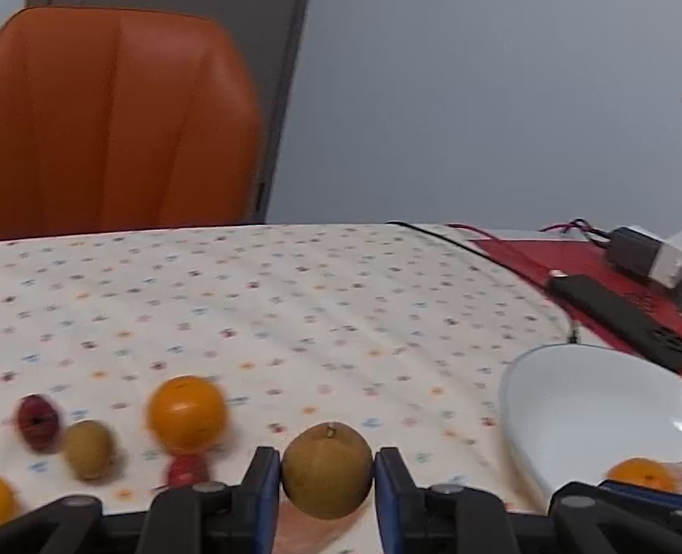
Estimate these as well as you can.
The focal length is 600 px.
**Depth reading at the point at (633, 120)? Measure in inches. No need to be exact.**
37 inches.

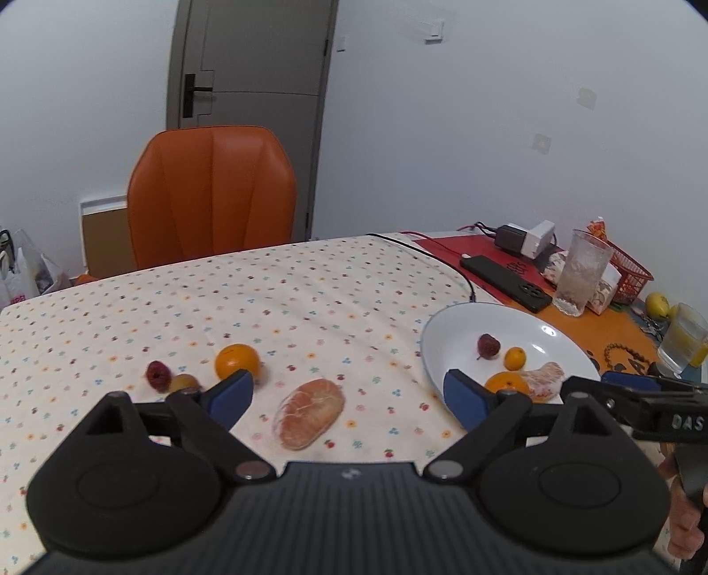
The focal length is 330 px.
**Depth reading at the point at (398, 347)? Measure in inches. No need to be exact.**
14 inches.

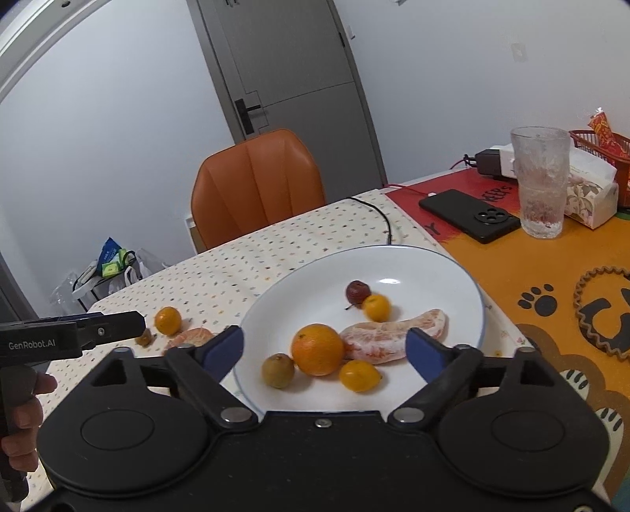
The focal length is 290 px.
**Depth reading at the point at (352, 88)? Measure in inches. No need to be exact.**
67 inches.

